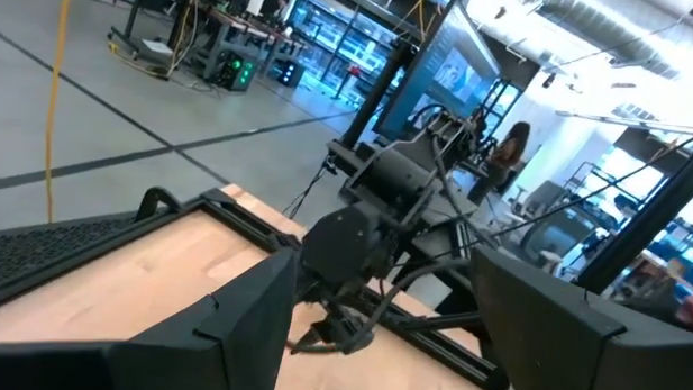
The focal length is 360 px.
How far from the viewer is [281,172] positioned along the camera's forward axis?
11.453ft

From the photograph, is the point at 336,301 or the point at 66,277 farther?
the point at 66,277

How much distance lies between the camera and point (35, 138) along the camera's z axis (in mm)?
2078

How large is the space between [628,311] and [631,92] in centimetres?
601.7

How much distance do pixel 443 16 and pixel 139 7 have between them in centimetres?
424.4

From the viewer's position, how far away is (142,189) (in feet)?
7.18

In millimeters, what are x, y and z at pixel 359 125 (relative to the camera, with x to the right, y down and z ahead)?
(46, -242, 1265)

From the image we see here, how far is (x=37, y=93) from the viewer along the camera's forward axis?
2.47 meters

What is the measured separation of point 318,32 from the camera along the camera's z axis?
5437mm

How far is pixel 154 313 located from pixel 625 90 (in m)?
5.94

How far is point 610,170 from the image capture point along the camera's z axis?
4.94m

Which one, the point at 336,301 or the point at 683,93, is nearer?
the point at 336,301

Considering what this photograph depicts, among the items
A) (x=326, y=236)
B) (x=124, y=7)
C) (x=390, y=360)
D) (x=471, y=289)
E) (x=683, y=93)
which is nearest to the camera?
(x=326, y=236)

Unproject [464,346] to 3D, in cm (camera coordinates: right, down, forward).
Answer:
(26.5, 34.1, 81.3)

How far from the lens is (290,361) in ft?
1.84

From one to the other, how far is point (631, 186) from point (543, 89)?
5.674 ft

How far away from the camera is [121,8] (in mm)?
5179

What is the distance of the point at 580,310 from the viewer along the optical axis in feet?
0.22

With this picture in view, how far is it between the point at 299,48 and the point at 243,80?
1.14 m

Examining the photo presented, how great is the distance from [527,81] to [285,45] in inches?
141.71

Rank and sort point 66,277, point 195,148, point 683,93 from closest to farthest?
1. point 66,277
2. point 195,148
3. point 683,93

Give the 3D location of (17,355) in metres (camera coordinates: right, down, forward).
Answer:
(-0.032, 0.016, 0.035)
